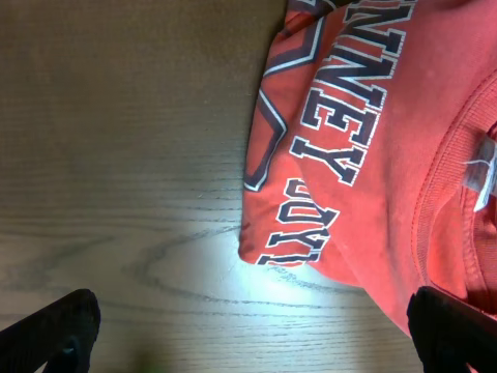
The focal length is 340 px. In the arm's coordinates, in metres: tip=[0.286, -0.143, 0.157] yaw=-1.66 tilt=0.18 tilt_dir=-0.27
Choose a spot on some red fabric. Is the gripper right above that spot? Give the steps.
Red fabric: at (431, 74)
Spot straight below the gripper: (247, 175)
Error right in the picture ~ 0.094 m
Error up in the picture ~ 0.068 m
Picture right, in the arm's axes = (cos(yaw), sin(yaw)) = (cos(-1.66), sin(-1.66)) = (-0.089, -0.996)
Picture up, in the arm's axes = (-sin(yaw), cos(yaw)) = (0.996, -0.089)
Move = error right * picture right + error up * picture up = 0.094 * (-0.089, -0.996) + 0.068 * (0.996, -0.089) = (0.059, -0.100) m
New position = tip + move = (0.286, -0.143) + (0.059, -0.100) = (0.345, -0.243) m
Distance to move = sqrt(0.059**2 + (-0.100)**2) = 0.116 m
Lined up (within 0.02 m)? 0.116 >= 0.02, so no
